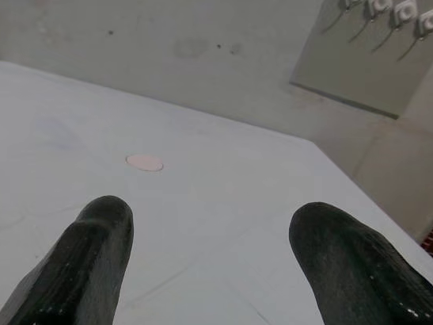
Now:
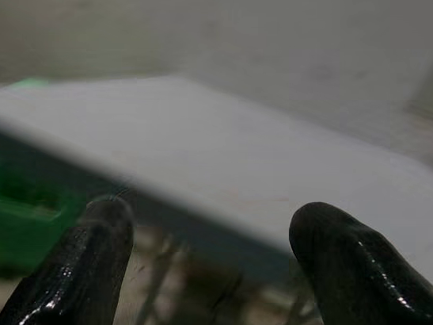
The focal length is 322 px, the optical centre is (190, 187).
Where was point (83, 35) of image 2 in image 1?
out of view
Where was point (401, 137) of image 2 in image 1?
[290, 115]
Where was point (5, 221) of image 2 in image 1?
out of view
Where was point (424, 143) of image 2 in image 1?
[313, 120]
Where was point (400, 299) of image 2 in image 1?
on the gripper
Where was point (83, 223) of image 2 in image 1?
on the gripper
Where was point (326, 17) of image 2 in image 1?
out of view
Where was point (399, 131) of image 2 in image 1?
[287, 109]
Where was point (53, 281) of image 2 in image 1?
on the gripper
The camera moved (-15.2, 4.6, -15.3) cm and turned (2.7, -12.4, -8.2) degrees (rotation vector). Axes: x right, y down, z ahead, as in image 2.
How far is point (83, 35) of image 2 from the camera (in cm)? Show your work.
Match in image 1: out of view, so can't triangulate
Estimated depth: about 101.8 cm
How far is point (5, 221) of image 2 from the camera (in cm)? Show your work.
Match in image 1: out of view, so can't triangulate
Estimated depth: about 96.4 cm
